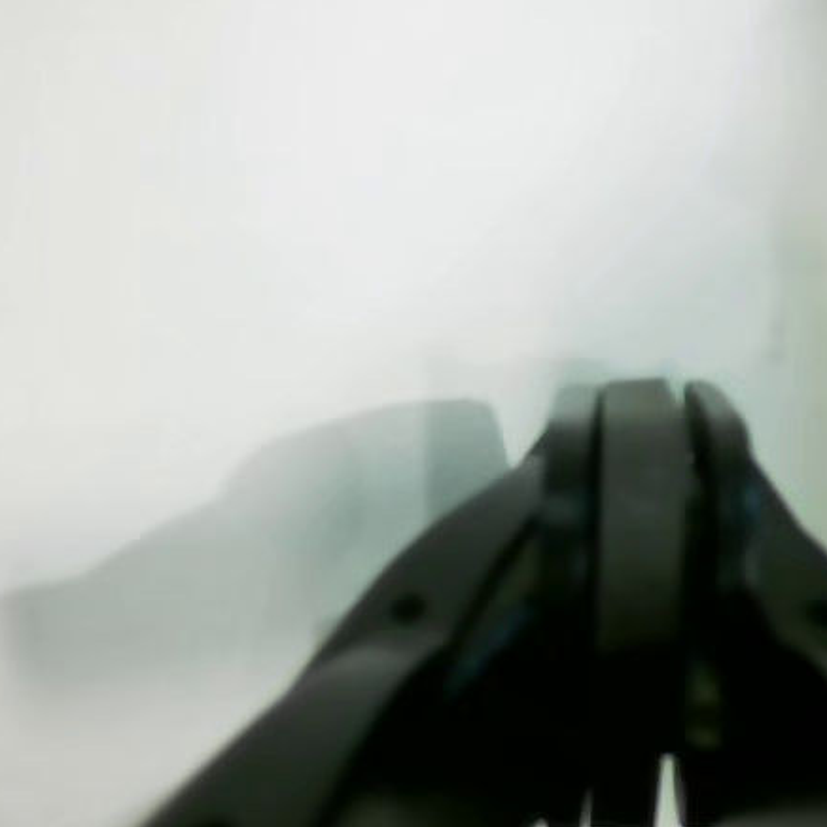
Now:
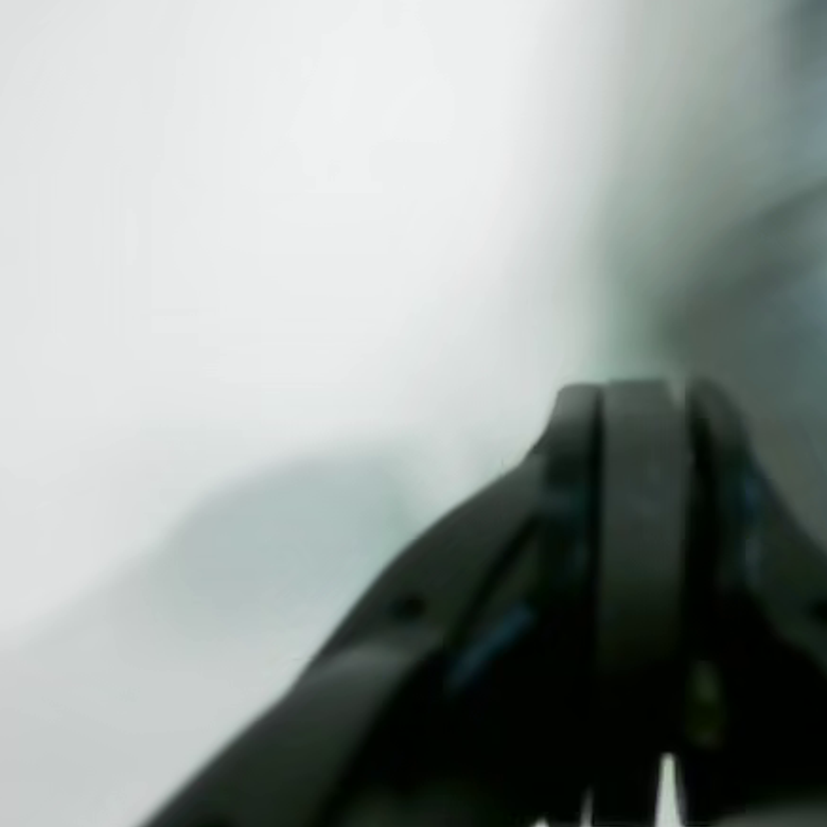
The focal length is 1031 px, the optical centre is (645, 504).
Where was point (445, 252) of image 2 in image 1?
out of view
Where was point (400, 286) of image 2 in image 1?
out of view
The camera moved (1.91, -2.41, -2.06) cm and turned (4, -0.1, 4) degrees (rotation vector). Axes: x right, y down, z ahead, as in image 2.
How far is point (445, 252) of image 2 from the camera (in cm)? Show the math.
Same point in image 1: out of view, so can't triangulate
Estimated depth ≈ 16.2 cm
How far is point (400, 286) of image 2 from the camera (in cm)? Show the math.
Same point in image 1: out of view, so can't triangulate
Estimated depth ≈ 16.0 cm
